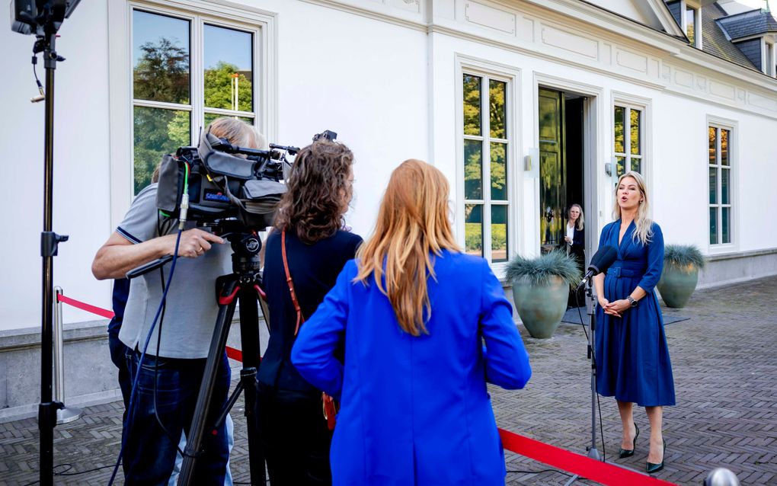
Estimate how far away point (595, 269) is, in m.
3.71
